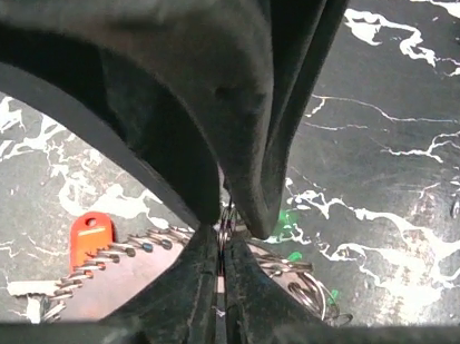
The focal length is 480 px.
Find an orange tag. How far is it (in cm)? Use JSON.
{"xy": [93, 229], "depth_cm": 25.1}
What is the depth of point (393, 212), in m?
0.247
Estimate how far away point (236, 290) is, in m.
0.092
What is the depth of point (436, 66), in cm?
27.8
